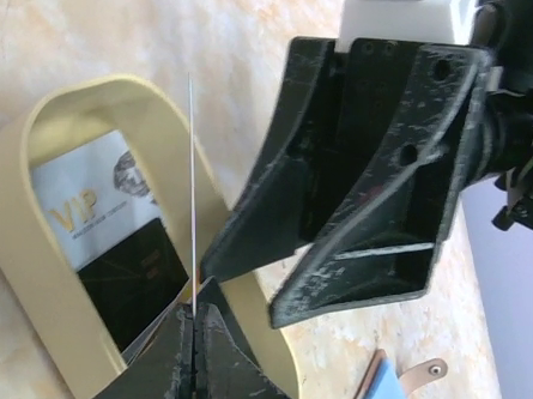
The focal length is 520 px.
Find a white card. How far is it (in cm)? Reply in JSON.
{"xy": [96, 201], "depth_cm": 23.1}
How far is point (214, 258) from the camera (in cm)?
21.6
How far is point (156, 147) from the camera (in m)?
0.253
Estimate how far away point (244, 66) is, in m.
0.390
